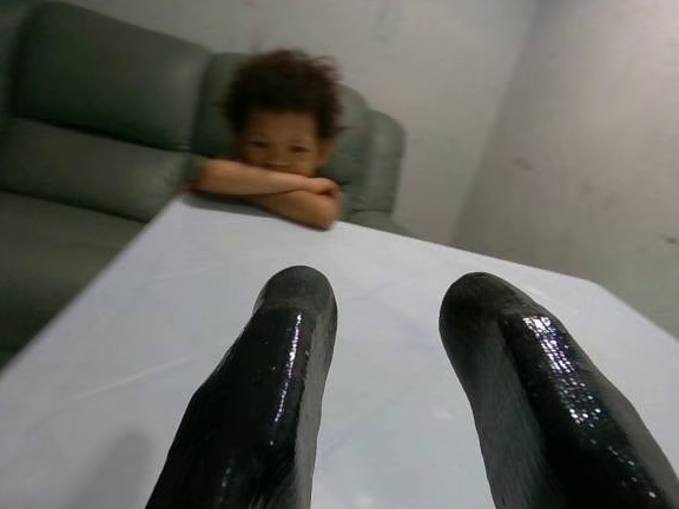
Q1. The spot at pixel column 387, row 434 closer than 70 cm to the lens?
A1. yes

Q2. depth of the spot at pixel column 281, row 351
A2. roughly 6.8 cm

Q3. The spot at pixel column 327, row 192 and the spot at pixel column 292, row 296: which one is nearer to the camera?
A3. the spot at pixel column 292, row 296

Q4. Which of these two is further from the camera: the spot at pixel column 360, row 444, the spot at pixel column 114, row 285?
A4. the spot at pixel column 114, row 285

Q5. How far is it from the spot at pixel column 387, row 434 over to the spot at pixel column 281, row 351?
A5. roughly 25.9 cm

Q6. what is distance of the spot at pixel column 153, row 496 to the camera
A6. roughly 5.8 cm

